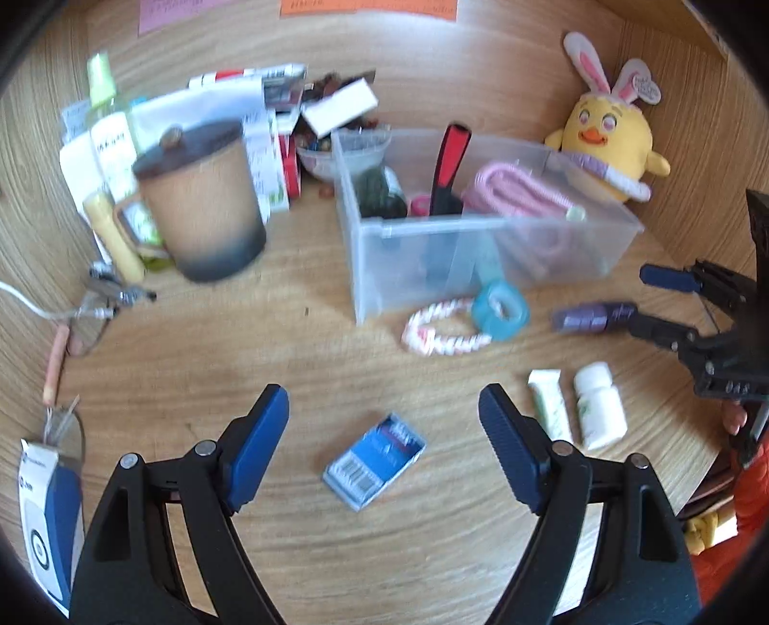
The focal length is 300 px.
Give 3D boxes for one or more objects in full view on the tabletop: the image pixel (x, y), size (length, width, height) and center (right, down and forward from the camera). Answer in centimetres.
- white bottle: [602, 417]; [5.2, 3.2, 2.7]; [13.1, 6.2, 14.5] cm
- blue tape roll: [500, 311]; [4.0, 3.5, 2.4]; [8.0, 0.1, 19.2] cm

